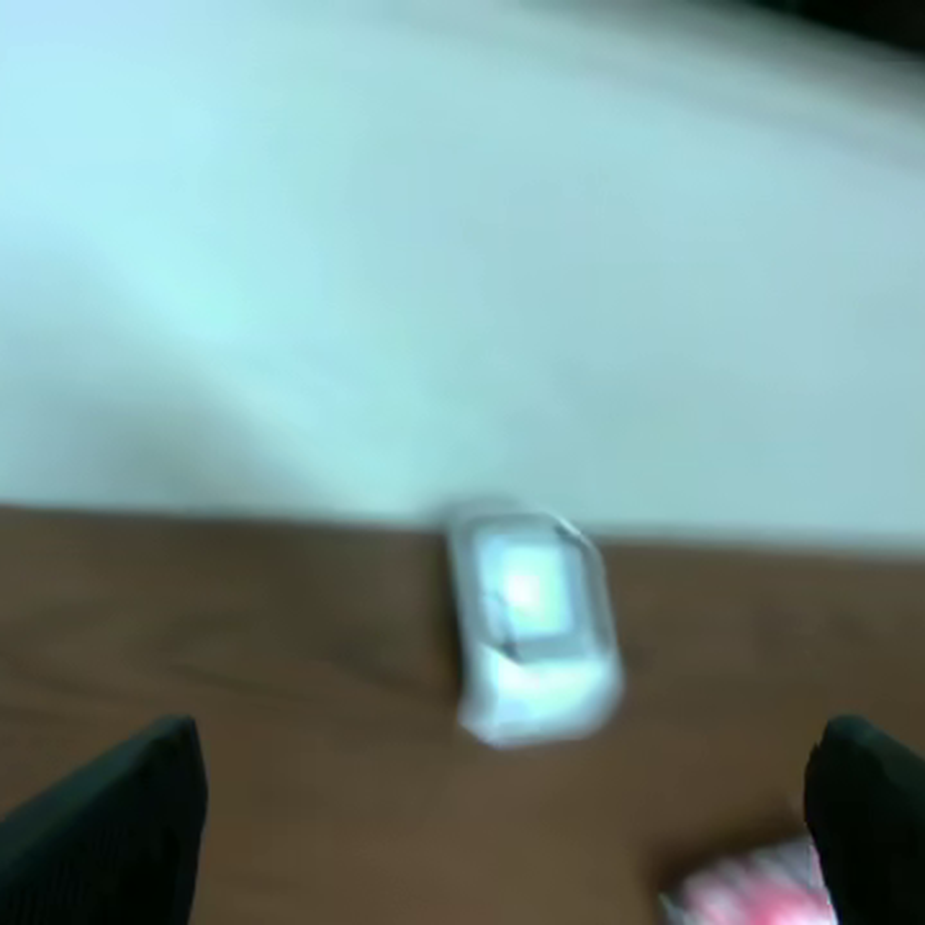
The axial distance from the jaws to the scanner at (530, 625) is 35.9 centimetres.
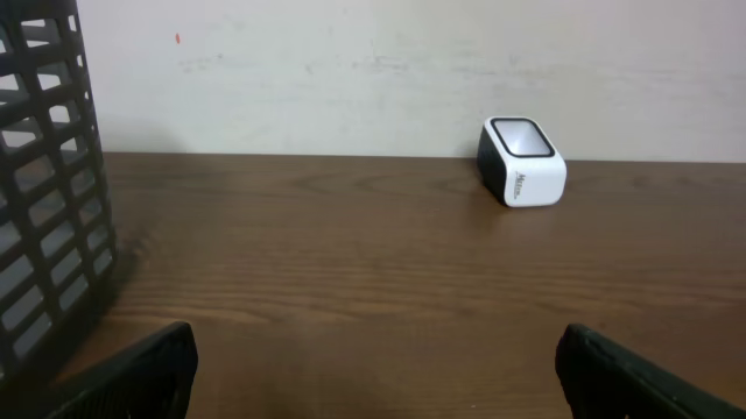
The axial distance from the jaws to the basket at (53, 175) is 14.1 centimetres.
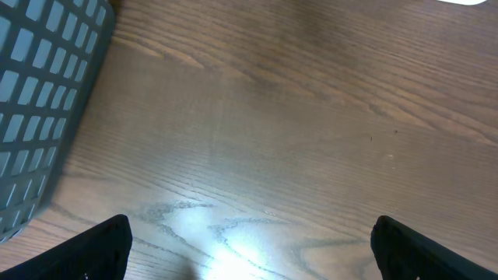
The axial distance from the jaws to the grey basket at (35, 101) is 16.3 centimetres.
